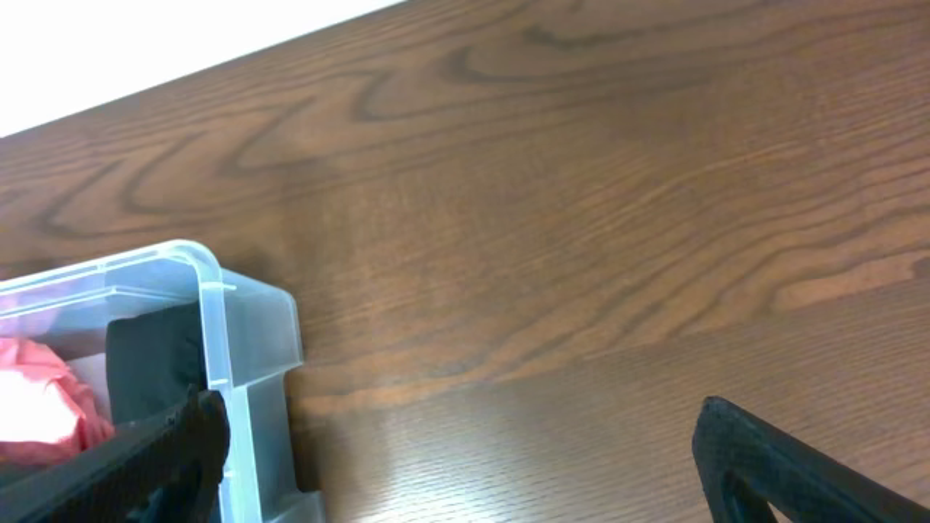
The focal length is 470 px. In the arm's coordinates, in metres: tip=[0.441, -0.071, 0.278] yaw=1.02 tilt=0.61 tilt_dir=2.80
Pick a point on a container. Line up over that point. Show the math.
Container: pixel (63, 302)
Spot straight below the gripper: (515, 364)
Offset right in the picture ~ -0.310 m
Offset up in the picture ~ 0.043 m
Picture right, in the arm's axes = (cos(yaw), sin(yaw)) = (cos(1.02), sin(1.02)) = (0.523, 0.852)
Picture up, in the arm's axes = (-sin(yaw), cos(yaw)) = (-0.852, 0.523)
Move = offset right * picture right + offset up * picture up = -0.310 * (0.523, 0.852) + 0.043 * (-0.852, 0.523) = (-0.199, -0.242) m
Goal = tip + move = (0.441, -0.071) + (-0.199, -0.242) = (0.242, -0.313) m
Distance to move = sqrt((-0.199)**2 + (-0.242)**2) = 0.313 m
Lined up before moving (within 0.02 m)? 0.313 >= 0.02, so no
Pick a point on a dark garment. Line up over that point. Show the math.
Dark garment: pixel (153, 340)
Spot straight below the gripper: (515, 364)
Offset right in the picture ~ -0.276 m
Offset up in the picture ~ 0.017 m
Picture right, in the arm's axes = (cos(yaw), sin(yaw)) = (cos(1.02), sin(1.02)) = (0.523, 0.852)
Picture up, in the arm's axes = (-sin(yaw), cos(yaw)) = (-0.852, 0.523)
Move = offset right * picture right + offset up * picture up = -0.276 * (0.523, 0.852) + 0.017 * (-0.852, 0.523) = (-0.159, -0.226) m
Goal = tip + move = (0.441, -0.071) + (-0.159, -0.226) = (0.282, -0.297) m
Distance to move = sqrt((-0.159)**2 + (-0.226)**2) = 0.276 m
Lined up before moving (within 0.02 m)? 0.276 >= 0.02, so no
